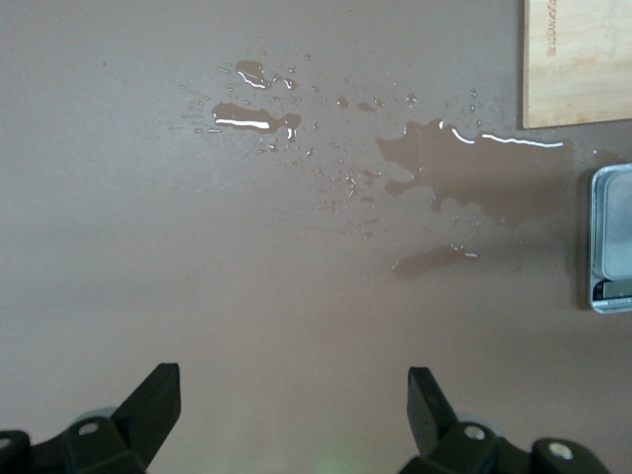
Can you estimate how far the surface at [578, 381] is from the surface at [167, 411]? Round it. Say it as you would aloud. twenty-six inches
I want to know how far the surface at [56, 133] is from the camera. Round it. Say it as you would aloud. twenty-one inches
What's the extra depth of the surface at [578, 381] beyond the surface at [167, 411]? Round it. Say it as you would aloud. seventeen inches
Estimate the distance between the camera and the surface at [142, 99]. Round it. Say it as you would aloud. twenty-one inches
